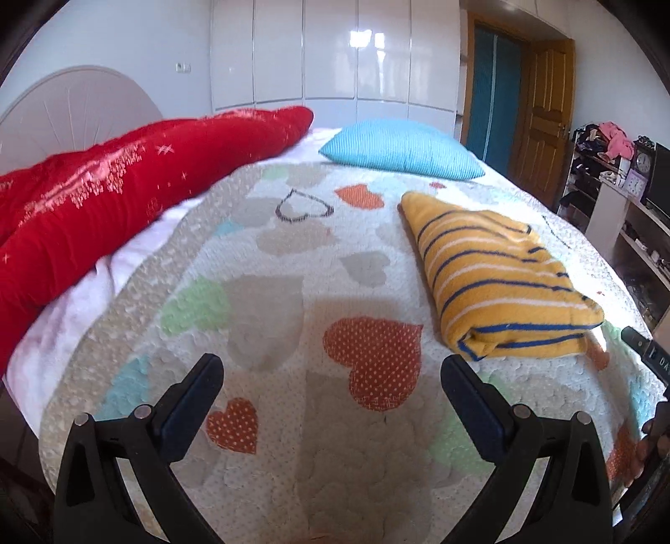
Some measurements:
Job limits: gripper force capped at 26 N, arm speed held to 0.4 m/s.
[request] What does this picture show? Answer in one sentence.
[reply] A bedroom seen from above a bed with a heart-patterned cover, a long red bundle, a blue pillow and a folded yellow striped cloth, with black gripper jaws in the foreground.
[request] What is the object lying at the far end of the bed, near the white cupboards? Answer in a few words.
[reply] A light blue pillow
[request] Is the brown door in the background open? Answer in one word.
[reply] Yes
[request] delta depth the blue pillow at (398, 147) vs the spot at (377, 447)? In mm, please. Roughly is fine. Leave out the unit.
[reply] 411
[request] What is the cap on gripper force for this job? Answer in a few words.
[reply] 26 N
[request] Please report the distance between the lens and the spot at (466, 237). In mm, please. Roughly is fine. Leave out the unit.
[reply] 227
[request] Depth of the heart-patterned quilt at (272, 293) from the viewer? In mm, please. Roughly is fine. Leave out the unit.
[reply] 269
